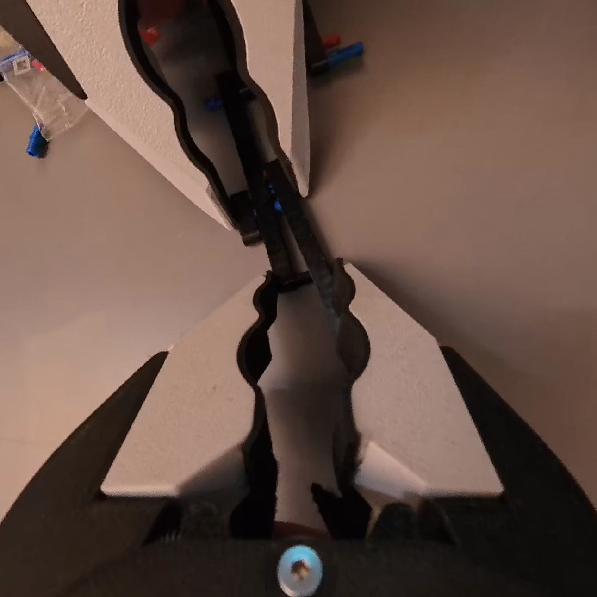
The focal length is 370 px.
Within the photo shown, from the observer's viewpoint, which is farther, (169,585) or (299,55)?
(299,55)

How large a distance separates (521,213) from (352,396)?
0.390 feet

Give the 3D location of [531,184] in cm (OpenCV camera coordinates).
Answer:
(9.4, -4.5, 15.2)

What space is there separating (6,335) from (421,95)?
0.211 m

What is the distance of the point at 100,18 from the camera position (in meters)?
0.110

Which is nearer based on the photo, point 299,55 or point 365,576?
point 365,576

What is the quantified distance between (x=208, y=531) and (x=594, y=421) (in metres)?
0.146

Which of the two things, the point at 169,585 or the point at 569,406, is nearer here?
the point at 169,585

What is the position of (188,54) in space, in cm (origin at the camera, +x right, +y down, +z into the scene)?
(-5.2, -11.3, 18.0)

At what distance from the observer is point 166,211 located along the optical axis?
16.9 cm

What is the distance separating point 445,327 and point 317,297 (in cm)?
5.2

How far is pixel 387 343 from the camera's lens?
0.311 feet

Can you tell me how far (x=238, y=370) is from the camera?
87 mm

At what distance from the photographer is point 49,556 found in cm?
5.3

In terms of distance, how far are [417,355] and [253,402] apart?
42mm

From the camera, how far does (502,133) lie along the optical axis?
0.157 meters

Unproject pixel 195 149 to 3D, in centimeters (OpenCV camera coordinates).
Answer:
(-3.8, -5.4, 14.0)

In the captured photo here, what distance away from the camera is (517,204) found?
151 millimetres

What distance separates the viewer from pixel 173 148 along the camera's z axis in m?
0.131

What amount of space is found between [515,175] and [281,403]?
0.133m

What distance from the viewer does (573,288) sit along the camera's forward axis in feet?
0.469
